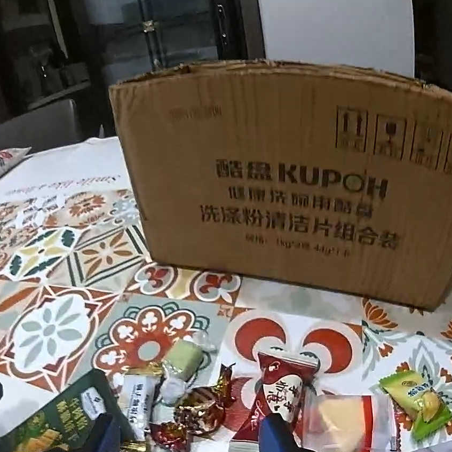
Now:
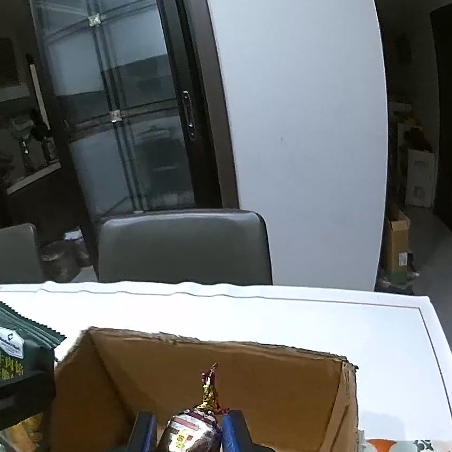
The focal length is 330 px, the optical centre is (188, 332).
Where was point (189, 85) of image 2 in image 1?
[223, 0]
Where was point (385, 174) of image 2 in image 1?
hidden
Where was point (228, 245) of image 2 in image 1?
hidden
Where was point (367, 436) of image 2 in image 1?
hidden
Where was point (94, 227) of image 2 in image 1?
hidden
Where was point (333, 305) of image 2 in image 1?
hidden
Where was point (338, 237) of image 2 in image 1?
hidden
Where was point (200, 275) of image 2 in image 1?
hidden
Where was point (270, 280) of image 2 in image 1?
hidden
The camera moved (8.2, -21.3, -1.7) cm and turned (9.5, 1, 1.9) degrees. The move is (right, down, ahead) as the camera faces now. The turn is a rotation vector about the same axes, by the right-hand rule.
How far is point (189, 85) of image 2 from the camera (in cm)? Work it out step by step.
Same point in image 1: (223, 0)
Lens distortion: too large to triangulate
Depth ≈ 103.2 cm
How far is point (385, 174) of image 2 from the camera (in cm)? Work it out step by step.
Same point in image 1: hidden, so can't triangulate
Depth ≈ 97.0 cm
